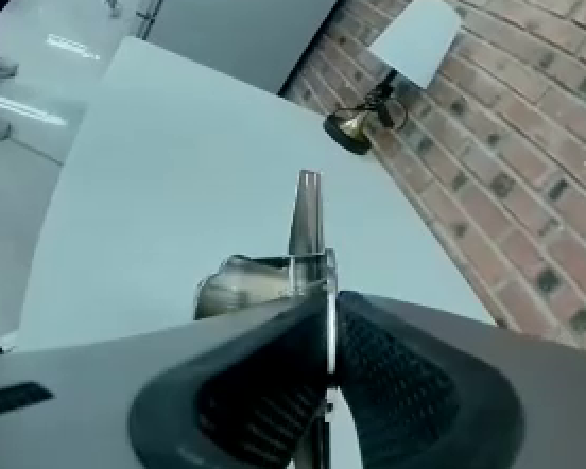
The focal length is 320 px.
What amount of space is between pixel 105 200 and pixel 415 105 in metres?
0.656

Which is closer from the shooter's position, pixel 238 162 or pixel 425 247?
pixel 238 162

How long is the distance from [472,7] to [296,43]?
0.589 meters

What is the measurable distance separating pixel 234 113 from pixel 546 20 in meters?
0.633

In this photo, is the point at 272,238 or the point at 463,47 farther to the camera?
the point at 463,47

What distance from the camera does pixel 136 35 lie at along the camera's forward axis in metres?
0.773

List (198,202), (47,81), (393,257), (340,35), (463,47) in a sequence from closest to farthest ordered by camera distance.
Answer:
(198,202)
(393,257)
(463,47)
(340,35)
(47,81)

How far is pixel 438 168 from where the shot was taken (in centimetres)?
61.9

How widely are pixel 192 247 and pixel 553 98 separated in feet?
1.993

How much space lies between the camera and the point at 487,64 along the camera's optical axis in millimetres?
516

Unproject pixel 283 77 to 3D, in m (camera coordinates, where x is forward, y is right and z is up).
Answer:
(1.030, -0.043, 0.543)

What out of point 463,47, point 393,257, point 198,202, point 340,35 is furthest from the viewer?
point 340,35

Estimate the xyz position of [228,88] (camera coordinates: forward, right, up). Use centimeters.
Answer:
(58.9, -13.6, 28.4)

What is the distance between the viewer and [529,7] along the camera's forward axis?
0.424 m

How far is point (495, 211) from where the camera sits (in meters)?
0.519

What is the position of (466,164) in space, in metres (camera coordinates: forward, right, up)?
(0.568, 0.341, 0.125)

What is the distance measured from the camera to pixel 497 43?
1.616 ft

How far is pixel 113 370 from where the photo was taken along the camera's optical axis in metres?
0.067

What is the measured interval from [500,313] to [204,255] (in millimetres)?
491

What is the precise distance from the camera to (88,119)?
342 mm

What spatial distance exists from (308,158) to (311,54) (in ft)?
2.308

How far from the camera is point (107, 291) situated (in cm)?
25.2

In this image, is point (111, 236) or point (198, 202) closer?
point (111, 236)
